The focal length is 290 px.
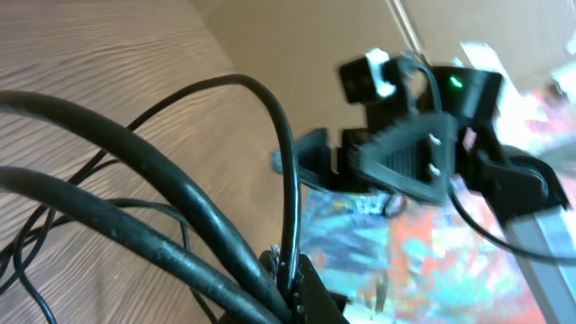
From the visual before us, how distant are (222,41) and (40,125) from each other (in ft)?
1.781

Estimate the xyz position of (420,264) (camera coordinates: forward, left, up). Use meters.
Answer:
(1.046, -0.474, -0.366)

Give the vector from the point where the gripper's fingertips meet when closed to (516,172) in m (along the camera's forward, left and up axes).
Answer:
(0.170, -0.209, 0.025)

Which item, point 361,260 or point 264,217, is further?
point 361,260

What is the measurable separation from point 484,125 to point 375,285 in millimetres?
1025

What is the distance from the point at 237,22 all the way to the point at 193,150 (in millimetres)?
402

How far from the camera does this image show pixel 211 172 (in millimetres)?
567

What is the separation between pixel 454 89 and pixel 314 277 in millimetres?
274

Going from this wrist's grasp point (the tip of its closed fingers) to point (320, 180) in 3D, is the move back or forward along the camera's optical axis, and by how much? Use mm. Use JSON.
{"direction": "forward", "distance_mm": 199}

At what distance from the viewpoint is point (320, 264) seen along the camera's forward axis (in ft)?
3.805

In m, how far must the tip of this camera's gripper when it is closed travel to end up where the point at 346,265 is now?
1.124

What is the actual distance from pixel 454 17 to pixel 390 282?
3.013ft

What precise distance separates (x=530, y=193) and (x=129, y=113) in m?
0.523

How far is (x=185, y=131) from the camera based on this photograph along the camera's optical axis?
1.809 ft

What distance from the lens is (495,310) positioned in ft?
3.553

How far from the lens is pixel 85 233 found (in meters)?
0.339

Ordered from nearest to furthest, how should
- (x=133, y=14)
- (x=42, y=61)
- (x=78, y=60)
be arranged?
(x=42, y=61), (x=78, y=60), (x=133, y=14)

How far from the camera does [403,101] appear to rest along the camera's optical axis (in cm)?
25.2

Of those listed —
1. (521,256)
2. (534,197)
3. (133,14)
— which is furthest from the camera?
(133,14)

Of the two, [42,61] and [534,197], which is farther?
[42,61]

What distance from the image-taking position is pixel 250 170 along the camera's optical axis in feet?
2.232

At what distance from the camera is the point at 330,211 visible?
1.020 m

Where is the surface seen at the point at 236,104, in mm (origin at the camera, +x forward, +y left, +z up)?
(744, 134, 146)

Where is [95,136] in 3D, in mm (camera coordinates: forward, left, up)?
(61, 41, 5)

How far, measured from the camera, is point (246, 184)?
2.113 feet

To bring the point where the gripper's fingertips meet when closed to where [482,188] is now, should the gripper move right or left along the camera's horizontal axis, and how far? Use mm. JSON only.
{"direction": "right", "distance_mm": 189}
